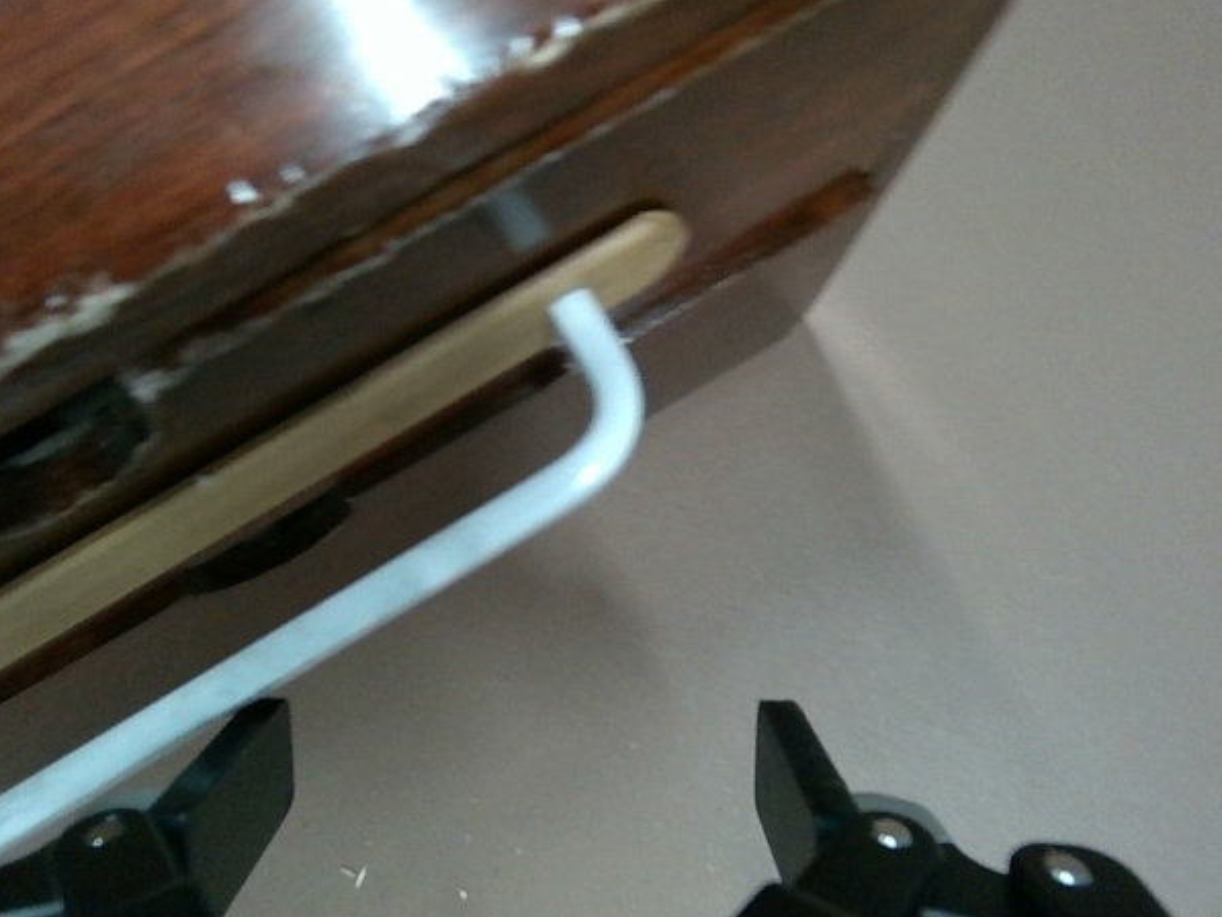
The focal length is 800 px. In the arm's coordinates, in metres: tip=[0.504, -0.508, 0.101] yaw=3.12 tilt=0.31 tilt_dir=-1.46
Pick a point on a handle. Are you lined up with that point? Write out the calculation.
Handle: at (529, 506)
Going straight down, the gripper lands at: (560, 691)
Error right in the image ≈ 0.006 m, after correcting for the viewing angle (in raw pixels, the point is left of the landing spot)
Error up in the image ≈ 0.043 m
Image right, in the arm's axes = (cos(yaw), sin(yaw)) = (cos(3.12), sin(3.12)) = (-1.000, 0.022)
Image up, in the arm's axes = (-sin(yaw), cos(yaw)) = (-0.022, -1.000)
Move = error right × image right + error up × image up = 0.006 × (-1.000, 0.022) + 0.043 × (-0.022, -1.000) = (-0.007, -0.043) m
New position = tip + move = (0.504, -0.508) + (-0.007, -0.043) = (0.497, -0.551) m
Length of the move = √((-0.007)² + (-0.043)²) = 0.044 m
Lined up (within 0.02 m)? 0.044 ≥ 0.02, so no
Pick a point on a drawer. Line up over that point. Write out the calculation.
Drawer: at (303, 465)
Going straight down, the gripper lands at: (560, 691)
Error right in the image ≈ -0.035 m
Error up in the image ≈ 0.053 m
Image right, in the arm's axes = (cos(yaw), sin(yaw)) = (cos(3.12), sin(3.12)) = (-1.000, 0.022)
Image up, in the arm's axes = (-sin(yaw), cos(yaw)) = (-0.022, -1.000)
Move = error right × image right + error up × image up = -0.035 × (-1.000, 0.022) + 0.053 × (-0.022, -1.000) = (0.034, -0.054) m
New position = tip + move = (0.504, -0.508) + (0.034, -0.054) = (0.538, -0.562) m
Length of the move = √(0.034² + (-0.054)²) = 0.064 m
Lined up before moving (within 0.02 m)? 0.064 ≥ 0.02, so no
